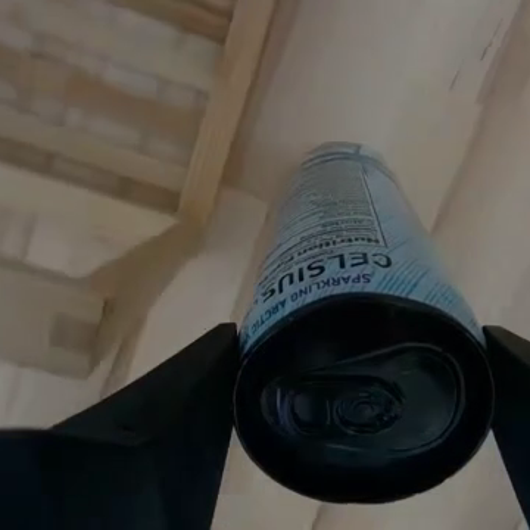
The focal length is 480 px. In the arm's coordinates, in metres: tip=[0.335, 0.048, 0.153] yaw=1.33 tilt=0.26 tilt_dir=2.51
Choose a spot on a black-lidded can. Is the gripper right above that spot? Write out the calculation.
Black-lidded can: at (364, 404)
Spot straight below the gripper: (371, 352)
Gap right in the image ≈ -0.003 m
Gap up in the image ≈ -0.008 m
Image right, in the arm's axes = (cos(yaw), sin(yaw)) = (cos(1.33), sin(1.33)) = (0.238, 0.971)
Image up, in the arm's axes = (-sin(yaw), cos(yaw)) = (-0.971, 0.238)
Move = gap right · image right + gap up · image up = -0.003 · (0.238, 0.971) + (-0.008) · (-0.971, 0.238) = (0.007, -0.005) m
Target = tip + move = (0.335, 0.048) + (0.007, -0.005) = (0.342, 0.043) m
Distance to move = √(0.007² + (-0.005)²) = 0.009 m
Lined up (within 0.02 m)? 0.009 < 0.02, so yes
